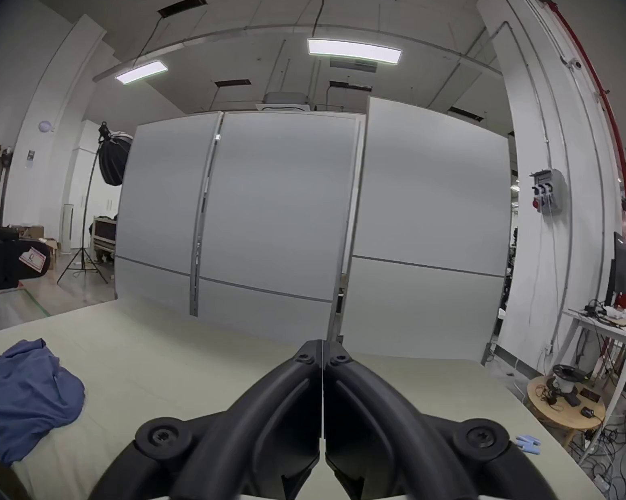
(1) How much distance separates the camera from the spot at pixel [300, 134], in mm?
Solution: roughly 1376 millimetres
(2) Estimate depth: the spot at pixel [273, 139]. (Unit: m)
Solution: roughly 1.396 metres
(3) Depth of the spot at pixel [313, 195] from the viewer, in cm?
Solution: roughly 137.8 centimetres
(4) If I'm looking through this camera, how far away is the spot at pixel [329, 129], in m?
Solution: roughly 1.355 metres
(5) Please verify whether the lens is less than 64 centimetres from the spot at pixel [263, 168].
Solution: no
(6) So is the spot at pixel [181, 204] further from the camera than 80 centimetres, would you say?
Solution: yes
